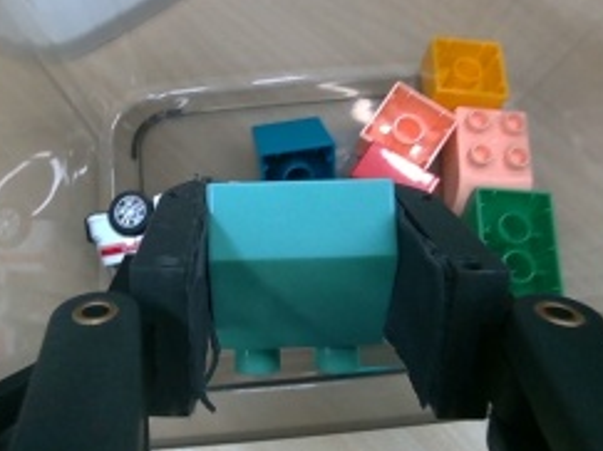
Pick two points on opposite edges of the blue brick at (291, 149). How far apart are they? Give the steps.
True size ≈ 3.2 cm
Endpoints: (257, 153), (334, 146)
Size in pixels = √((334 − 257)² + (153 − 146)²) = 77 px
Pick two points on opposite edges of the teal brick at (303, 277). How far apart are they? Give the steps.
True size ≈ 2.8 cm
Endpoints: (300, 182), (306, 346)
Size in pixels = √((306 − 300)² + (346 − 182)²) = 164 px
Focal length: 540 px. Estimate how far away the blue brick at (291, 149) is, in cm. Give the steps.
Depth = focal length × true size / size in pixels = 540 × 3.2 / 77 = 22.4 cm
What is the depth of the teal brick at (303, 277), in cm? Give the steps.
Depth = focal length × true size / size in pixels = 540 × 2.8 / 164 = 9.2 cm
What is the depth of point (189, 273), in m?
0.074
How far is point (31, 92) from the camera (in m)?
0.190
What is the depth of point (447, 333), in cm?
7.3
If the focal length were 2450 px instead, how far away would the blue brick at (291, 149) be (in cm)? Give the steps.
Depth = focal length × true size / size in pixels = 2450 × 3.2 / 77 = 101.8 cm
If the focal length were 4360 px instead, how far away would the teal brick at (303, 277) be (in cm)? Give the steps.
Depth = focal length × true size / size in pixels = 4360 × 2.8 / 164 = 74.4 cm
